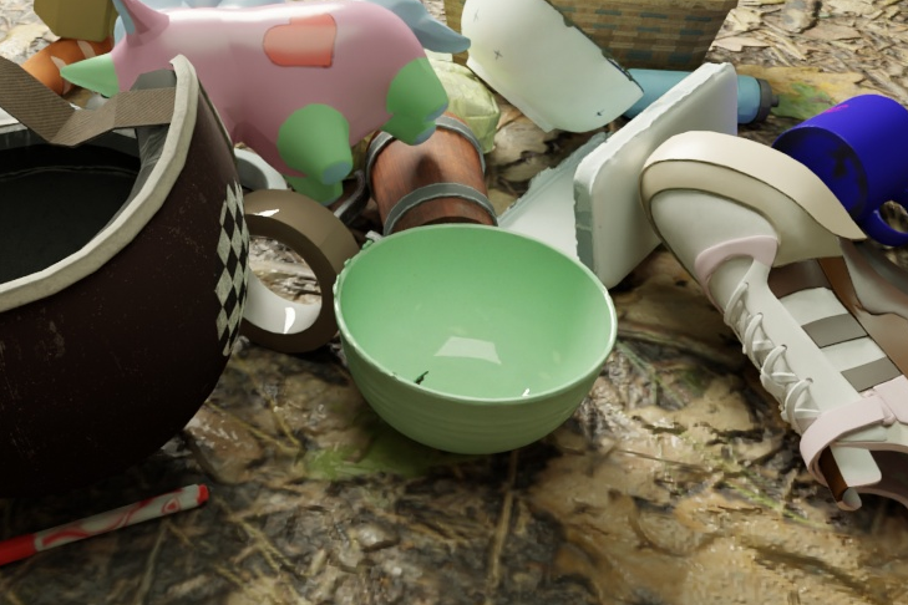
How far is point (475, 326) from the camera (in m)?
0.583
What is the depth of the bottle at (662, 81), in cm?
94.2
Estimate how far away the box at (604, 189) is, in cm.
78.1
